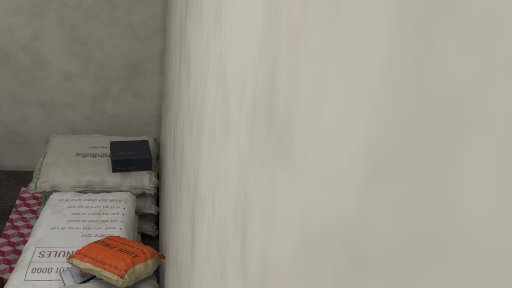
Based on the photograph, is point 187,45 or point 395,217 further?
point 187,45

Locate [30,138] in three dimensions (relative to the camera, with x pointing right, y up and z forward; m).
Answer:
(-1.517, 0.037, 3.182)

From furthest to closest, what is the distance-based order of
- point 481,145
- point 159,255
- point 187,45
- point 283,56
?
1. point 159,255
2. point 187,45
3. point 283,56
4. point 481,145

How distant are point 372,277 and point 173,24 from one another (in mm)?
1800

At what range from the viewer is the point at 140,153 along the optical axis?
8.885 feet

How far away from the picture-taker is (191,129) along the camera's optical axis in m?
0.926

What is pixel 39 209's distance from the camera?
103.69 inches

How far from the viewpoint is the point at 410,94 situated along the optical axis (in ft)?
0.495

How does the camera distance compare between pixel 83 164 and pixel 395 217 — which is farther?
pixel 83 164

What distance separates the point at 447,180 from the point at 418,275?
1.28 inches

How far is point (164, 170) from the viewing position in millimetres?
2358

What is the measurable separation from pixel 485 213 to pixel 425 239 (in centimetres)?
2.8

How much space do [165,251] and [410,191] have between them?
6.223 ft

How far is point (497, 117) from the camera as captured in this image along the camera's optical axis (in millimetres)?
113

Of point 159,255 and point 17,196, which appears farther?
point 17,196

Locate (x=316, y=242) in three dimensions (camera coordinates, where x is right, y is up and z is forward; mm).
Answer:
(29, -48, 230)

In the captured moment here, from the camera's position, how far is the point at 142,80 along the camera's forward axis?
3.108m

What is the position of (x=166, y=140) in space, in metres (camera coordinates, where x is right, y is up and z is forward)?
(-0.419, 0.016, 2.215)

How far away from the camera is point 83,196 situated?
93.58 inches

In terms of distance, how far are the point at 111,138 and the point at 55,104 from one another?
0.473 m

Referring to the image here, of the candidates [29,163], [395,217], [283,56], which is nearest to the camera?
[395,217]

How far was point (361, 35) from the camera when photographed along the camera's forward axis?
18.7cm

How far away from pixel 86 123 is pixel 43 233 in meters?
1.229
